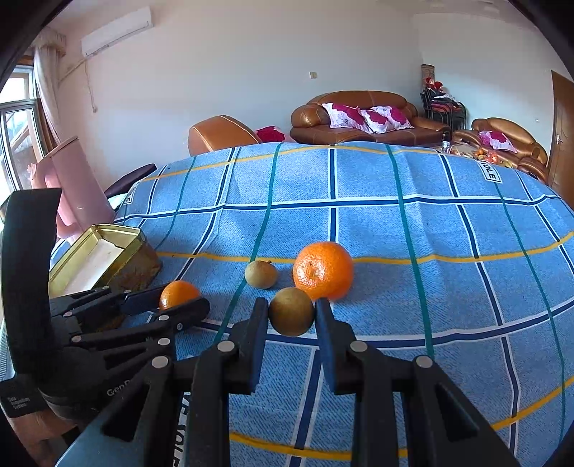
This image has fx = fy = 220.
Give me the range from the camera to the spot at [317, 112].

I'd estimate 2.06 m.

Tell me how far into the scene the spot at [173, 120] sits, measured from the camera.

Its depth is about 1.80 m.

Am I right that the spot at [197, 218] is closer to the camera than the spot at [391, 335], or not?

No

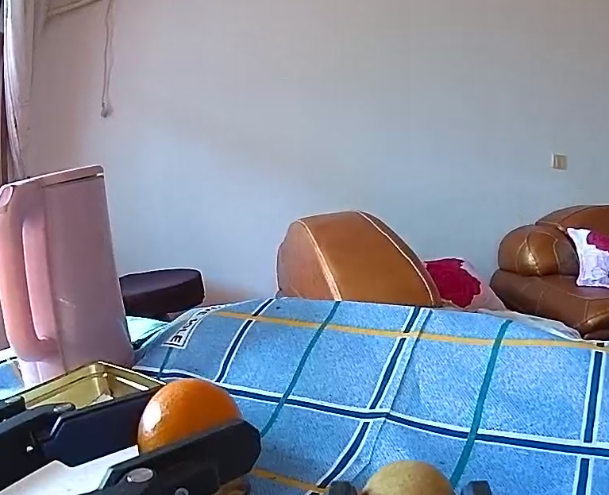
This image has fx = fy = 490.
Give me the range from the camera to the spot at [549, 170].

I'd estimate 2.62 m.

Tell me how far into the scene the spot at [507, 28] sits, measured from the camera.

Its depth is about 2.51 m.

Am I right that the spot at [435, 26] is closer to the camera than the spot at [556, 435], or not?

No

